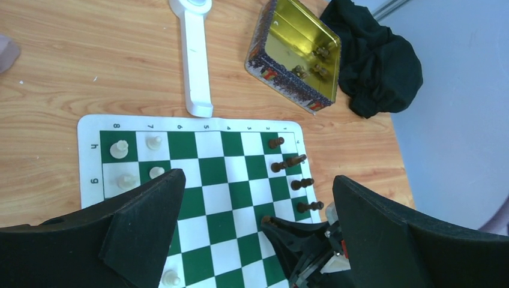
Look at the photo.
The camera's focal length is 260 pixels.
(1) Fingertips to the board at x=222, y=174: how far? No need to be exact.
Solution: 21 cm
